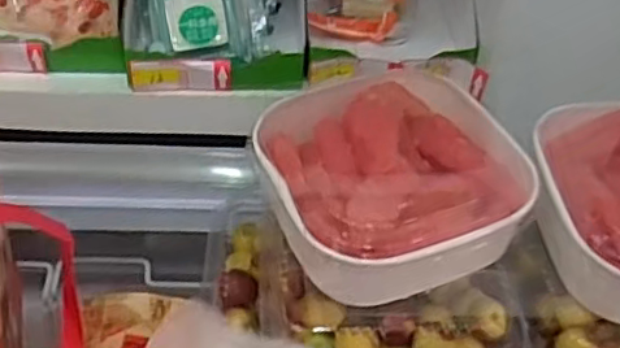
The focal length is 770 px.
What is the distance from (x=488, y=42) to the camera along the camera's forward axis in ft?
2.403

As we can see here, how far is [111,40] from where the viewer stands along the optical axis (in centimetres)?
74.7

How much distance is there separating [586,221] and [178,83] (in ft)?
1.340

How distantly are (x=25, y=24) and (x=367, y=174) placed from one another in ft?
1.342

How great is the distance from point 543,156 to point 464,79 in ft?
0.792

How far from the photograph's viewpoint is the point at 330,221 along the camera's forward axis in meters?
0.479

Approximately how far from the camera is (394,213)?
1.581ft

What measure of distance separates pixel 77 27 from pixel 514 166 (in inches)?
17.67

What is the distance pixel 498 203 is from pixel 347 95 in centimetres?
13.0

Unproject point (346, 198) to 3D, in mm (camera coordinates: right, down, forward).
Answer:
(23, 15, 495)

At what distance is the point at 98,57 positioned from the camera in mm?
747

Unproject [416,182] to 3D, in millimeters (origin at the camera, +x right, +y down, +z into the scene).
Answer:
(69, 5, 496)

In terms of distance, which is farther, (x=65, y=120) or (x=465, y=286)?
(x=65, y=120)

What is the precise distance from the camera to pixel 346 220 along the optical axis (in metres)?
0.480

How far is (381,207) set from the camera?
0.486 m

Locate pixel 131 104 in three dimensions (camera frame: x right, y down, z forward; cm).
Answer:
(-17.1, -6.7, 73.7)

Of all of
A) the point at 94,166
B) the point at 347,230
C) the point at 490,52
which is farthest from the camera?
the point at 94,166

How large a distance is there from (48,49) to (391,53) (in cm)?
34.8

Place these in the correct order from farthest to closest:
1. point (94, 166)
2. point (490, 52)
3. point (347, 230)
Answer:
point (94, 166)
point (490, 52)
point (347, 230)

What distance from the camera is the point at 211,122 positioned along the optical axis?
742 mm

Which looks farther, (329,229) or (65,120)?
(65,120)

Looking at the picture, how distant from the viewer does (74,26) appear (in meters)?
0.734
